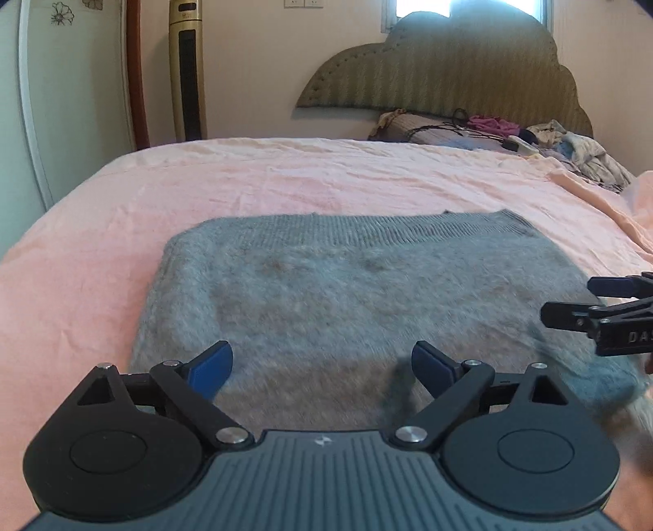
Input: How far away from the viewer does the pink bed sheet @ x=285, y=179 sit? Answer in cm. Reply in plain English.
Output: In camera coordinates, the pink bed sheet @ x=285, y=179 has a depth of 40.4 cm.
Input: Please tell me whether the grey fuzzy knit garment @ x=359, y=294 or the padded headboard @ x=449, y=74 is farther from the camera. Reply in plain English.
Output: In this photo, of the grey fuzzy knit garment @ x=359, y=294 and the padded headboard @ x=449, y=74, the more distant one is the padded headboard.
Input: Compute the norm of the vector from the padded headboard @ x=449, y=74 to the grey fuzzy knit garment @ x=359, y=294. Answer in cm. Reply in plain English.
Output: From the padded headboard @ x=449, y=74 to the grey fuzzy knit garment @ x=359, y=294 it is 142.1 cm.
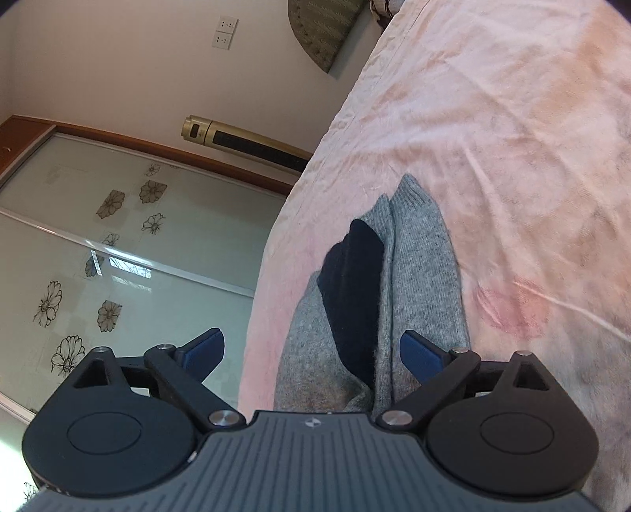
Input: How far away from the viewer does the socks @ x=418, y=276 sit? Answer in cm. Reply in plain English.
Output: In camera coordinates, the socks @ x=418, y=276 has a depth of 16.9 cm.
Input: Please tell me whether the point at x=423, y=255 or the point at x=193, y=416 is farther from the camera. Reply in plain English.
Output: In this photo, of the point at x=423, y=255 and the point at x=193, y=416, the more distant one is the point at x=423, y=255.
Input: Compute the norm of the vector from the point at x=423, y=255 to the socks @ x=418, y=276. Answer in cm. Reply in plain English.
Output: From the point at x=423, y=255 to the socks @ x=418, y=276 it is 1.6 cm.
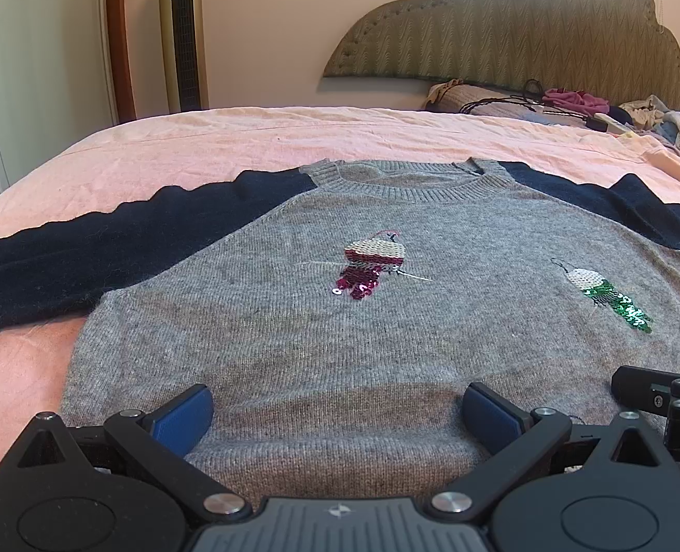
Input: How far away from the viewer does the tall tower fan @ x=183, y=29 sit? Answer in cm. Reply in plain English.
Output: In camera coordinates, the tall tower fan @ x=183, y=29 has a depth of 88.7 cm.
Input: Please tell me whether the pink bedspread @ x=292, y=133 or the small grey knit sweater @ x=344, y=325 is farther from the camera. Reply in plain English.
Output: In this photo, of the pink bedspread @ x=292, y=133 and the small grey knit sweater @ x=344, y=325, the more distant one is the pink bedspread.
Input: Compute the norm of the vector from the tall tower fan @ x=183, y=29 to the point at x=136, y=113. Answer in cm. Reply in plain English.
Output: From the tall tower fan @ x=183, y=29 to the point at x=136, y=113 it is 44.3 cm.
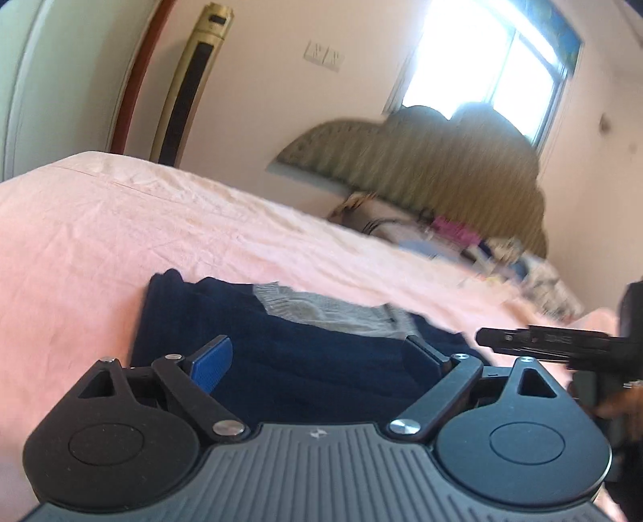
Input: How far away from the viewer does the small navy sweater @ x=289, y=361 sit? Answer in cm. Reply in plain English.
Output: In camera coordinates, the small navy sweater @ x=289, y=361 has a depth of 20.8 cm.
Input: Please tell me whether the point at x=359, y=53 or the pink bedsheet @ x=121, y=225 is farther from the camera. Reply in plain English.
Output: In this photo, of the point at x=359, y=53 and the pink bedsheet @ x=121, y=225, the more distant one is the point at x=359, y=53.
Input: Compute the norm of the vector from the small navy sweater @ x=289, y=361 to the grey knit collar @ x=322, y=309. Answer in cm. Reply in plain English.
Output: From the small navy sweater @ x=289, y=361 to the grey knit collar @ x=322, y=309 it is 10.8 cm.
